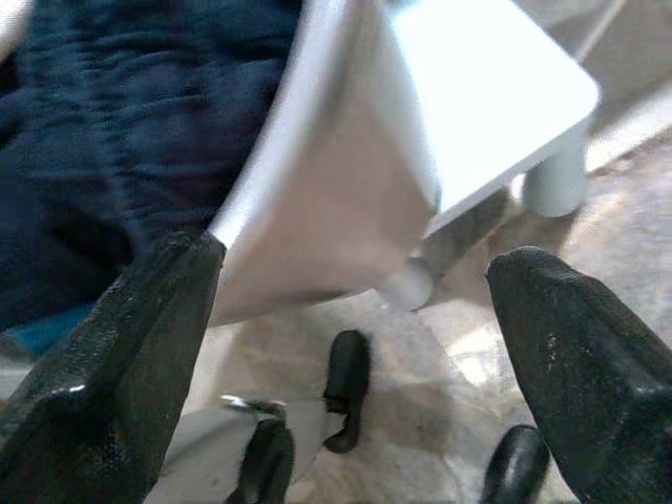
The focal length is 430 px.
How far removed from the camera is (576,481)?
7.0cm

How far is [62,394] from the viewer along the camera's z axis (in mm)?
54

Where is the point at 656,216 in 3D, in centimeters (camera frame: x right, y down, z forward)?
(44.3, -4.5, 58.8)

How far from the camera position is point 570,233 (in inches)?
24.49

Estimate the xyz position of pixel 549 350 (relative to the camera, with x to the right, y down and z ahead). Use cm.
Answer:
(3.8, 1.8, 7.6)

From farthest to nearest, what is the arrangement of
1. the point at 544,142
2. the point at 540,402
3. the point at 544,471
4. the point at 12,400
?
the point at 544,471, the point at 544,142, the point at 540,402, the point at 12,400

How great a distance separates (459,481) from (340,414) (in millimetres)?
198

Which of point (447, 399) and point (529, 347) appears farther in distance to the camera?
point (447, 399)

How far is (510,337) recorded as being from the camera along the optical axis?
93 millimetres

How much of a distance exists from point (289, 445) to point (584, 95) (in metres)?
0.41

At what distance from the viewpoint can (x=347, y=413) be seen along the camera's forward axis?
2.087 ft

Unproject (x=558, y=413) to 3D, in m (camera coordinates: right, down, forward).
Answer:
(0.039, 0.029, 0.075)

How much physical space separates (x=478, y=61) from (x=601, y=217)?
0.34 m

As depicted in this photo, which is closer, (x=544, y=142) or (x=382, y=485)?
(x=544, y=142)

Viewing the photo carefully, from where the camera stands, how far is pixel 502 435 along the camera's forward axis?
0.61m

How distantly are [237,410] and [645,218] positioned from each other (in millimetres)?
593

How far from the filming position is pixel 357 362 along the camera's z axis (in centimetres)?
66.5

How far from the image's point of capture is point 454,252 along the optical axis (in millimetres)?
677

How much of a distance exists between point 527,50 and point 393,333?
17.57 inches

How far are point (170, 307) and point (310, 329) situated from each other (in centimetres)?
69.2

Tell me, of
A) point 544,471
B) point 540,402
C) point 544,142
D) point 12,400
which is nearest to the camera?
point 12,400

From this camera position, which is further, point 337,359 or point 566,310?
point 337,359

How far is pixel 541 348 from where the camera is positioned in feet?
0.26
